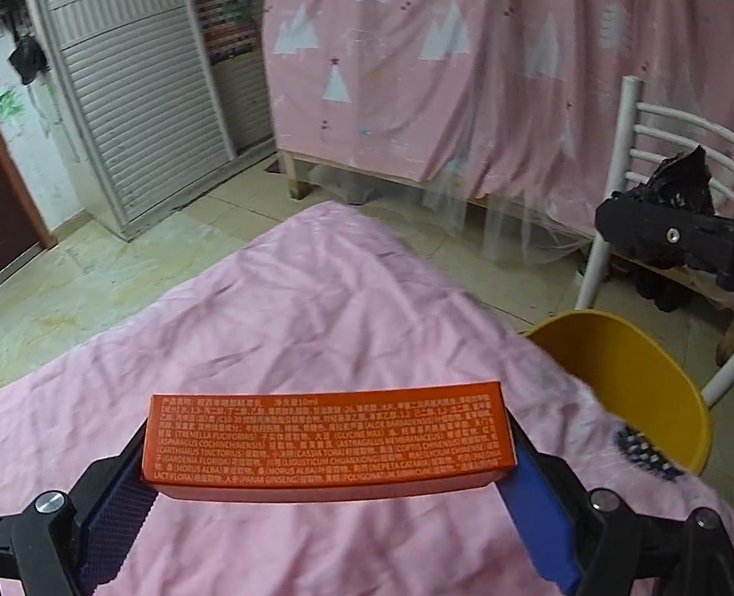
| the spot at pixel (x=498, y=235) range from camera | 1.3 meters |
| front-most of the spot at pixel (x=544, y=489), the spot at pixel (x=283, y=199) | the spot at pixel (x=544, y=489) |
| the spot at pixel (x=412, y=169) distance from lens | 1.4 meters |
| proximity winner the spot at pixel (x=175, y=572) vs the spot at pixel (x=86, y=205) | the spot at pixel (x=175, y=572) |
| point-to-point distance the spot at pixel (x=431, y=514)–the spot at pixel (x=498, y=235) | 1.3 meters |
